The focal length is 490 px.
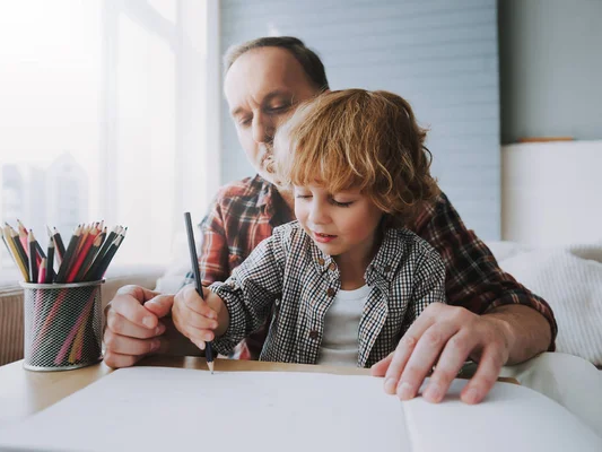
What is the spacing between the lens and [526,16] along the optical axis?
2.63m

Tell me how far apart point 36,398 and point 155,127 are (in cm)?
227

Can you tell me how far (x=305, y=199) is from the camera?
0.75 m

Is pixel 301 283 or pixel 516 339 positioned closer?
pixel 516 339

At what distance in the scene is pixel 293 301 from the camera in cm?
81

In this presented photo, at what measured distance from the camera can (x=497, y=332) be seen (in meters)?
0.57

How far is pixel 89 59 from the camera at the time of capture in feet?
6.89

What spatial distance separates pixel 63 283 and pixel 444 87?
241 centimetres

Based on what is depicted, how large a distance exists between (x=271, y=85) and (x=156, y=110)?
1.58 metres

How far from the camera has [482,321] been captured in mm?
572

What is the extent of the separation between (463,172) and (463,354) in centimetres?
220

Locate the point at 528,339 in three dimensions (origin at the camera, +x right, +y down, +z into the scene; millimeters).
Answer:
(306, 153, 661)

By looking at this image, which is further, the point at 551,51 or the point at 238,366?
the point at 551,51

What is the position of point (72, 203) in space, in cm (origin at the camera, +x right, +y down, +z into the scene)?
(-96, -9, 207)

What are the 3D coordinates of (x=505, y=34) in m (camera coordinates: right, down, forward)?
(1.10, -1.03, 2.64)

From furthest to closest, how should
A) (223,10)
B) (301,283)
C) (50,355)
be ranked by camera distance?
(223,10) > (301,283) > (50,355)

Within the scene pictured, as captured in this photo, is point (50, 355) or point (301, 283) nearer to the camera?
point (50, 355)

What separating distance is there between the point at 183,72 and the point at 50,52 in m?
1.00

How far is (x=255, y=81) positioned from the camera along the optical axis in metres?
1.23

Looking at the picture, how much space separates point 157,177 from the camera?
8.68ft

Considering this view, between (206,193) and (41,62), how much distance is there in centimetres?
121

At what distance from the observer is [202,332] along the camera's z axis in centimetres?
60

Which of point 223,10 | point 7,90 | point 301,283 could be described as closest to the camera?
point 301,283
